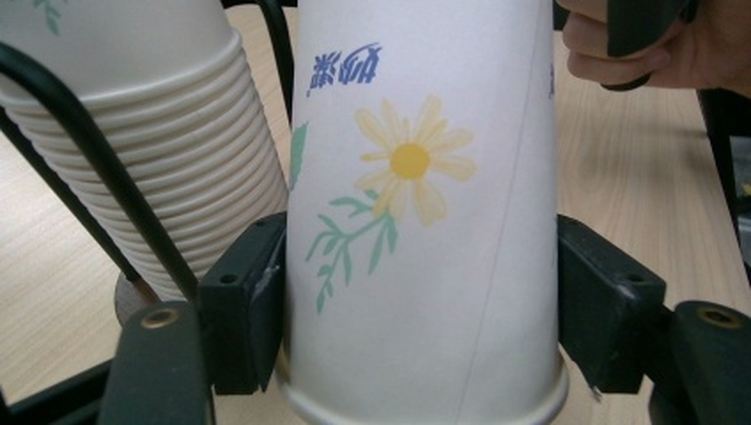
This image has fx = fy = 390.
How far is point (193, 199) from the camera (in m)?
0.13
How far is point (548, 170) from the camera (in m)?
0.06
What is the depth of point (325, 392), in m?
0.06
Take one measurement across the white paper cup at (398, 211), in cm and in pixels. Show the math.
Actual size: about 4.5 cm
Opposite edges: (289, 211), (555, 211)
Size in the image = 555 - 289 = 266 px
